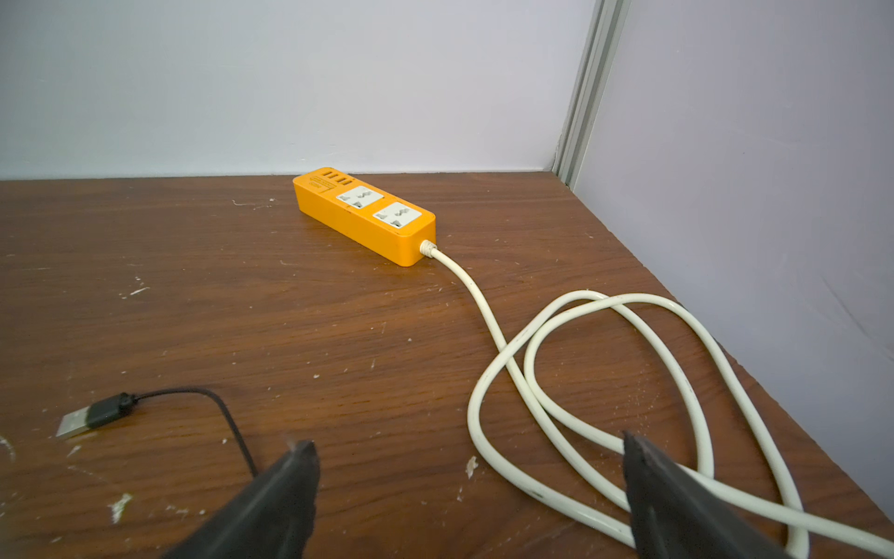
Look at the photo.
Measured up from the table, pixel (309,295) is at 0.0 centimeters.
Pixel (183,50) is 12.8 centimeters above the table.
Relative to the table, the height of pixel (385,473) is 0.0 centimeters.
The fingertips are 8.1 centimeters off the table.
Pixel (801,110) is 14.2 centimeters above the table.
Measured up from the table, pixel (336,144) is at 3.8 centimeters.
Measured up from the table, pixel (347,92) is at 9.6 centimeters.
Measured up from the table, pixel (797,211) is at 8.6 centimeters.
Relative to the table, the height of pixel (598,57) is 14.5 centimeters.
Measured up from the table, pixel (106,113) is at 6.9 centimeters.
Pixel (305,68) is 11.8 centimeters above the table.
